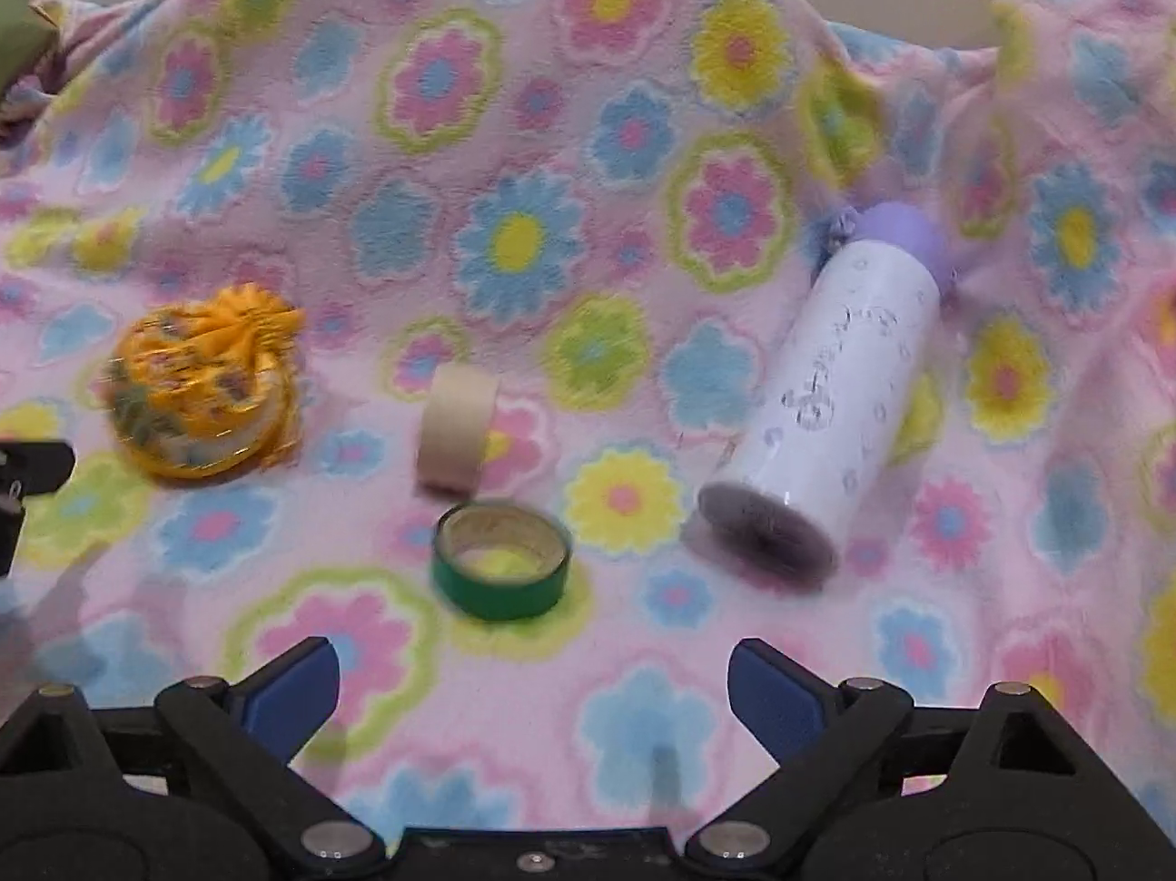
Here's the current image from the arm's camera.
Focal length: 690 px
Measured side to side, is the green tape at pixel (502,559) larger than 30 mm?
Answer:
yes
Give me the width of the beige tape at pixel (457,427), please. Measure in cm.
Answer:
approx. 2.5 cm
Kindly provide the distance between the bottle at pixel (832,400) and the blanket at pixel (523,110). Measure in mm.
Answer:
approx. 190 mm
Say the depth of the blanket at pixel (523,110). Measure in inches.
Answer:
approx. 11.2 in
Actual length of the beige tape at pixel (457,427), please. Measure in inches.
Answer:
approx. 2.0 in
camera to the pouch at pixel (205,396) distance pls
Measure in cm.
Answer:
approx. 23.2 cm
